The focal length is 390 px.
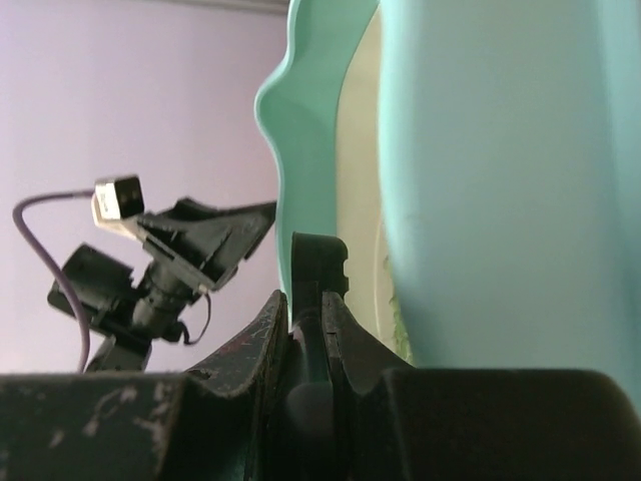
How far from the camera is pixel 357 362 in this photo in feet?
0.266

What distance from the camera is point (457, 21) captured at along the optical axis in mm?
128

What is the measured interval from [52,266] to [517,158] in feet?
1.360

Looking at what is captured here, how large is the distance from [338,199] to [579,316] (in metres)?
0.319

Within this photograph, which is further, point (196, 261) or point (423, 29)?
point (196, 261)

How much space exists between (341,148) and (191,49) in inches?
20.45

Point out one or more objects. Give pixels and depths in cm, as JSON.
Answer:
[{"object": "box wall", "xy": [501, 180], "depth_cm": 12.6}, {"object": "handle", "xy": [318, 256], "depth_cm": 19.0}]

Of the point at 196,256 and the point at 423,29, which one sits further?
the point at 196,256

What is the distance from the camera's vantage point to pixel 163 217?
37.5cm

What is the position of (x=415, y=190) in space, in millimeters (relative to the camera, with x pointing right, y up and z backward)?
(30, 17, -126)

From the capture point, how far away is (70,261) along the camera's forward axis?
39.4 centimetres

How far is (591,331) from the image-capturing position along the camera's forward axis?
12.4 cm

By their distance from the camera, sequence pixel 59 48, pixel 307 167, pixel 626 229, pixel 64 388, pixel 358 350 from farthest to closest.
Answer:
1. pixel 59 48
2. pixel 307 167
3. pixel 626 229
4. pixel 358 350
5. pixel 64 388

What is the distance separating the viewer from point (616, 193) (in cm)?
12.2

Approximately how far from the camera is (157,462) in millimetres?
30

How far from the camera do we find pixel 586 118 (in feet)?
0.407

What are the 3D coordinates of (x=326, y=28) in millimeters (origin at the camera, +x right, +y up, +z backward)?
(4, 170, -308)

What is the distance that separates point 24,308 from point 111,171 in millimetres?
296
